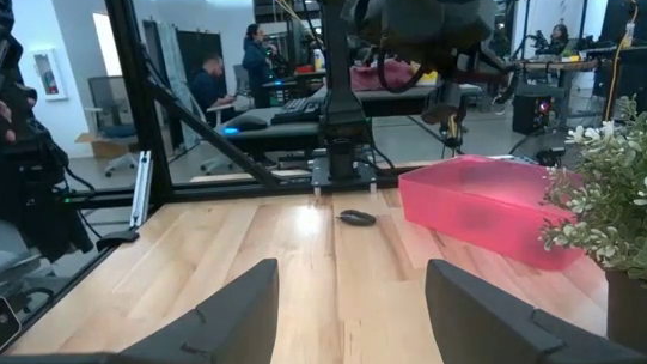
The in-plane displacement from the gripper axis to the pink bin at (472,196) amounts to 182 mm right and 100 mm down.
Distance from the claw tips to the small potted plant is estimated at 233 mm.
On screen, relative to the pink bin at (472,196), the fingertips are lower.
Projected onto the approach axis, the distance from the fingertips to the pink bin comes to 367 mm.
